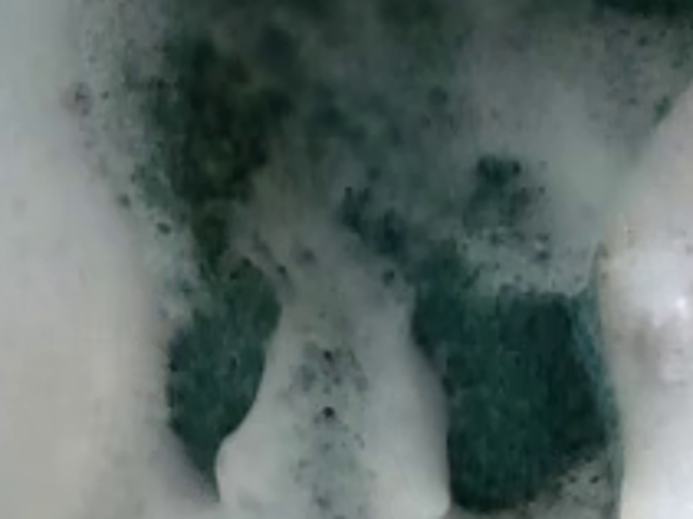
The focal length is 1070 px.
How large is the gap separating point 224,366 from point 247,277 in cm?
1.2

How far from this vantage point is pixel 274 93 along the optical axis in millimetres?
119

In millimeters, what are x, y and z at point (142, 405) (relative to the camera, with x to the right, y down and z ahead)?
(-26, 19, 139)

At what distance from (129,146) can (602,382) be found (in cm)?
6.4

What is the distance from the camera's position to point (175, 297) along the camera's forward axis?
13.2 cm

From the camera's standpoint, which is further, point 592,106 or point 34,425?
point 34,425

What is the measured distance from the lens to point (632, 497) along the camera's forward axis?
0.140 metres

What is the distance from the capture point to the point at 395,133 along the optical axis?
0.118 m

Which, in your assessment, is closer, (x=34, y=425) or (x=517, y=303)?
(x=517, y=303)

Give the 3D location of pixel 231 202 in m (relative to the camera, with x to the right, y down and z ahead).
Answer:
(-0.013, -0.007, 0.125)

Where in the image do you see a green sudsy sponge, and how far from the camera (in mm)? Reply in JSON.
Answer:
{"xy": [379, 234], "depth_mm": 123}

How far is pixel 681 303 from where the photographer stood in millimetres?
132

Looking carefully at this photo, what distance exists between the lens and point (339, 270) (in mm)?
126

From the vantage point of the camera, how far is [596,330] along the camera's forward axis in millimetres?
130

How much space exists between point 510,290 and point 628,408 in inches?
1.00

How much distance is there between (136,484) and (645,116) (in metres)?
0.080

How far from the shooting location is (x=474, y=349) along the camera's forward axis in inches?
5.00
